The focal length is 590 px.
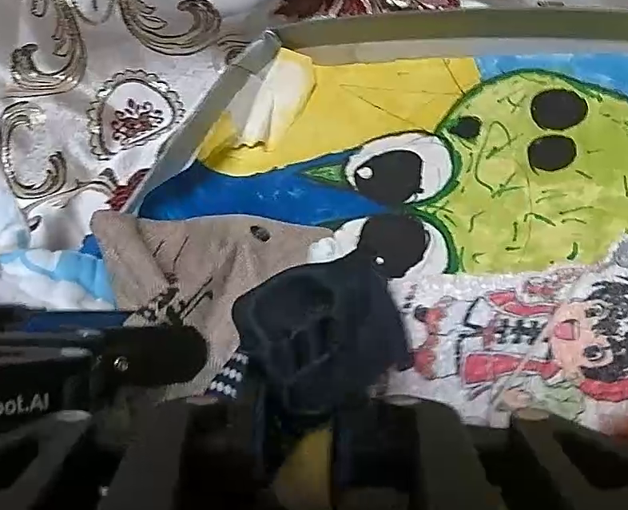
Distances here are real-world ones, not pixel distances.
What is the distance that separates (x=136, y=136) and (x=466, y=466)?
27.7 cm

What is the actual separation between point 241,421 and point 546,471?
4.9 cm

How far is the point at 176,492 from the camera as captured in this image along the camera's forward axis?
6.7 centimetres

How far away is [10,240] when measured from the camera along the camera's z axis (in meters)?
0.27

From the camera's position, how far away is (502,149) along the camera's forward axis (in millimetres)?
197

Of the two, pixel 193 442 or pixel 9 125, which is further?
pixel 9 125

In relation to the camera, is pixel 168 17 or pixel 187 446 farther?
pixel 168 17

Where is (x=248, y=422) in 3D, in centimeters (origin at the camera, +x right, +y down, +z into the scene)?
(-1.1, 2.8, 9.5)

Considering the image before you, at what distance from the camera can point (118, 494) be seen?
6.5 centimetres

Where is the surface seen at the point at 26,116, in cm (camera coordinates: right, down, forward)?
(-16.4, -7.9, 30.7)

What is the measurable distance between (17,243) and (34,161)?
59 millimetres

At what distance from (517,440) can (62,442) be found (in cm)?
6.6

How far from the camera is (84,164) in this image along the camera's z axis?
0.998ft

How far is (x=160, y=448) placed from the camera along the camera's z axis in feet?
0.25

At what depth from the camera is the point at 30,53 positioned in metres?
0.29

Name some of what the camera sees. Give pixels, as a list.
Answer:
- dark navy sock (319, 330)
- cartoon-print cloth (538, 342)

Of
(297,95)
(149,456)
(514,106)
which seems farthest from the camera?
(297,95)

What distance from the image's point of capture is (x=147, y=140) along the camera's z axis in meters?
0.30
